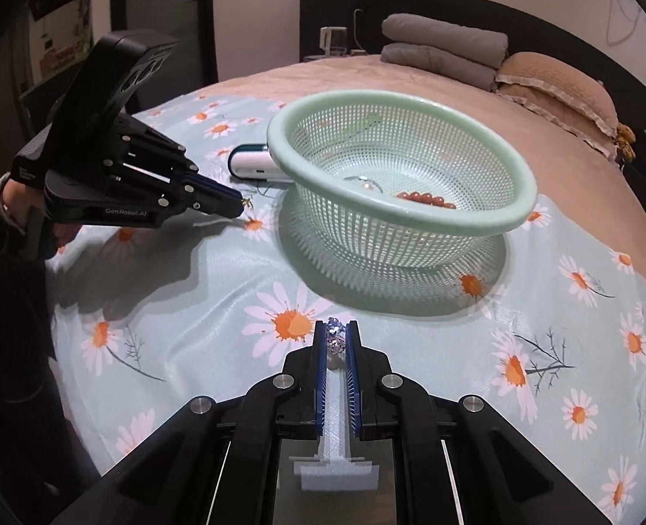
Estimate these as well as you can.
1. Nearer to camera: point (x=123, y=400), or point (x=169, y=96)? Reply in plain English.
When point (x=123, y=400) and point (x=169, y=96) are compared by distance to the camera, the closer is point (x=123, y=400).
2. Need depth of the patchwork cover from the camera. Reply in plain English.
I don't see the patchwork cover anywhere in the frame.
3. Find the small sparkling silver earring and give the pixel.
(x=334, y=342)
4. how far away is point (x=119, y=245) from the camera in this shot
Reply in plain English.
The distance from the camera to point (x=119, y=245) is 19.5 cm.
